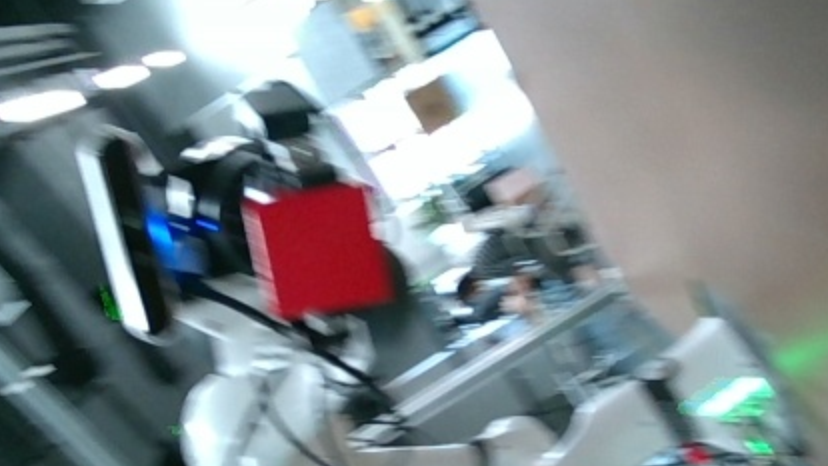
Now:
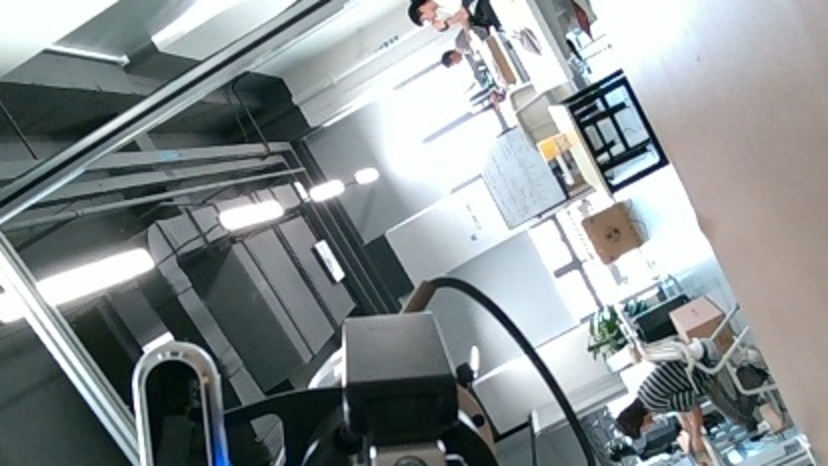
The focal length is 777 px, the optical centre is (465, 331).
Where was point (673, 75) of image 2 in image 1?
out of view
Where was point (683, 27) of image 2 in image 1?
out of view
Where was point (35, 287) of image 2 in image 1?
out of view
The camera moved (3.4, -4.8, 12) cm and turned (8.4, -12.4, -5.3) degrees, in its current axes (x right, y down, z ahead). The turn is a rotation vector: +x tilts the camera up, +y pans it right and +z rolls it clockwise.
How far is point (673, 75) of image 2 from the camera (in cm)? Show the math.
Same point in image 1: out of view, so can't triangulate
Estimated depth ≈ 103.7 cm
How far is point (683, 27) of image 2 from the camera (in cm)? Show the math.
Same point in image 1: out of view, so can't triangulate
Estimated depth ≈ 87.5 cm
